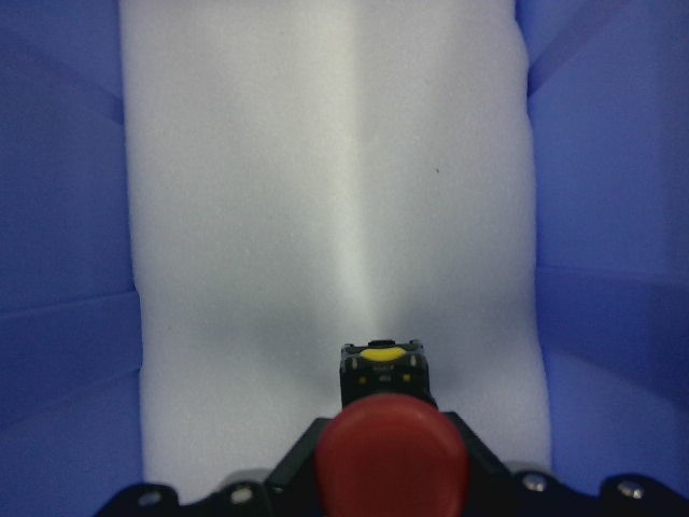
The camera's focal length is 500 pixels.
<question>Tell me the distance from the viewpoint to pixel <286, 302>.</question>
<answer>Approximately 22 centimeters</answer>
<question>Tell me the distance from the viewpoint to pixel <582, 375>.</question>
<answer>Approximately 18 centimeters</answer>
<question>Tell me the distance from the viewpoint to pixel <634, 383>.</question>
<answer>Approximately 15 centimeters</answer>
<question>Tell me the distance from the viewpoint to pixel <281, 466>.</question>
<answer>Approximately 12 centimeters</answer>
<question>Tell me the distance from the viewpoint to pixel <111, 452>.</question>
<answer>Approximately 19 centimeters</answer>
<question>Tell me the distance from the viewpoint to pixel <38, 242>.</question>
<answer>Approximately 16 centimeters</answer>
